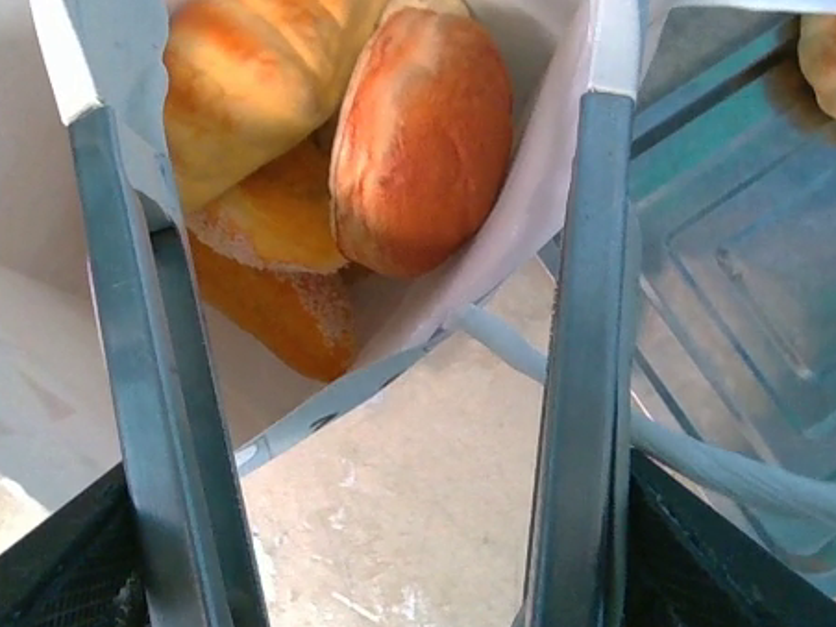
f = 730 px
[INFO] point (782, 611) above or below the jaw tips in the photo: below
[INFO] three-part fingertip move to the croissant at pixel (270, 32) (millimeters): 40 to the left, 20 up, 190 forward
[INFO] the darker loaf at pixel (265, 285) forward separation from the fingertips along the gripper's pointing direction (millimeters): 208
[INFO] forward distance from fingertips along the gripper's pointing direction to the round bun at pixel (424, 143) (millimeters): 144
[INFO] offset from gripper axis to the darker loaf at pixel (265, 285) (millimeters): 52 to the left, 95 down
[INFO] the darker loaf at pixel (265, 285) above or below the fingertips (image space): above
